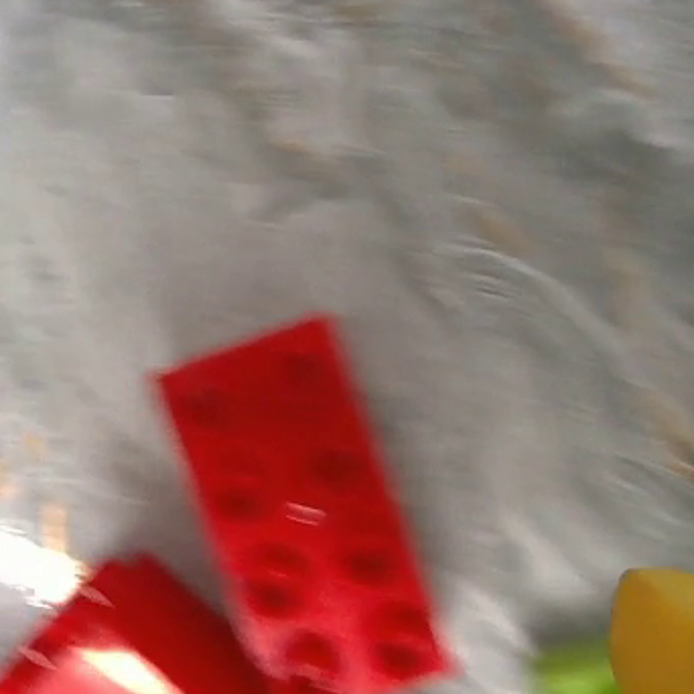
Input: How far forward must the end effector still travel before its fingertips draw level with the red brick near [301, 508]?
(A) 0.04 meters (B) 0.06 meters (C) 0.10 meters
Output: A
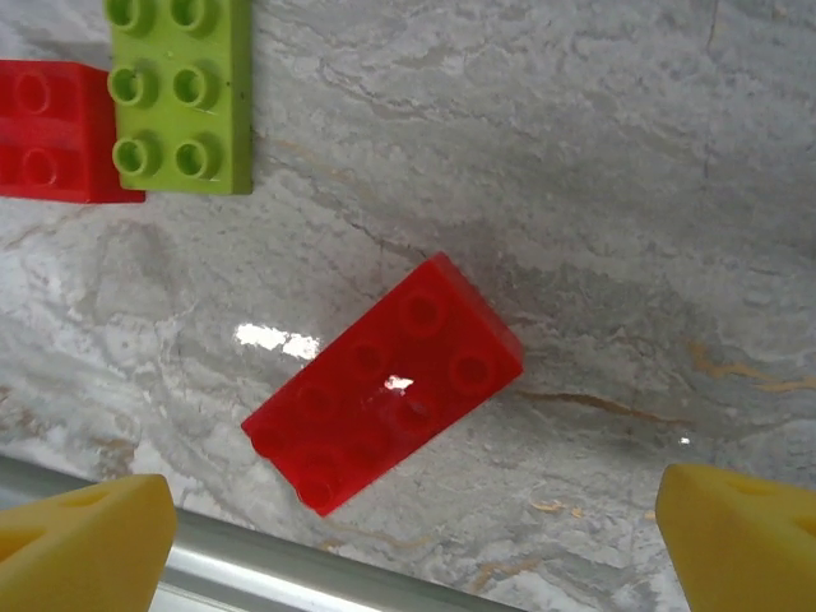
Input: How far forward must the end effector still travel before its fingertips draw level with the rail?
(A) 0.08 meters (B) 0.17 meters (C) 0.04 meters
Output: C
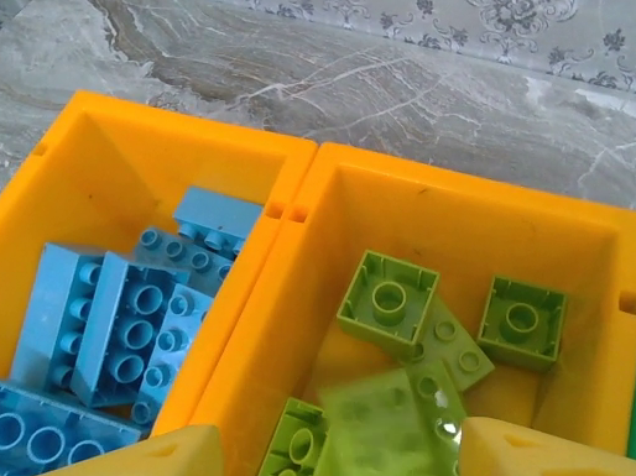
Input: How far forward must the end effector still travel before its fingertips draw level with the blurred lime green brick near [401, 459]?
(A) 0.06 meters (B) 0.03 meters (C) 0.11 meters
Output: A
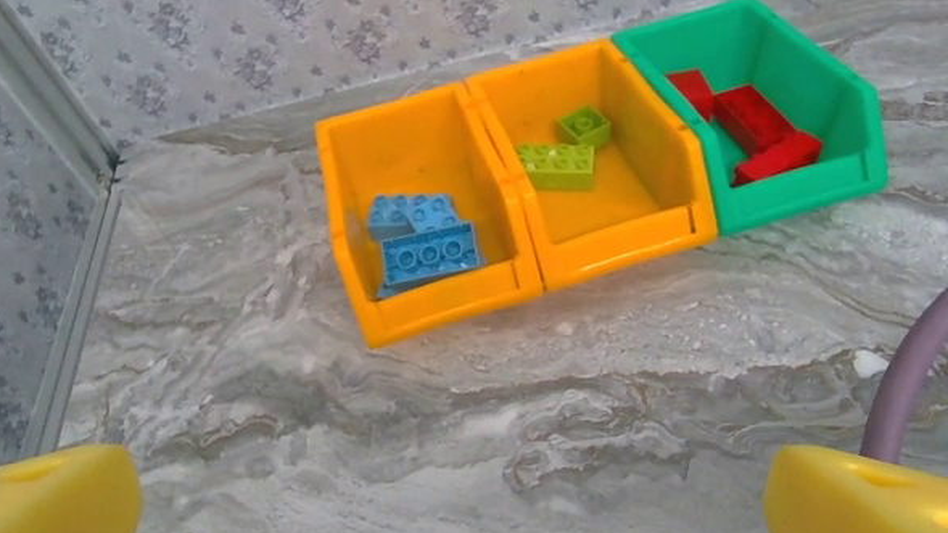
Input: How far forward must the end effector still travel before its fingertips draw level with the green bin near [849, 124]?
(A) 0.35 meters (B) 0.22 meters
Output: A
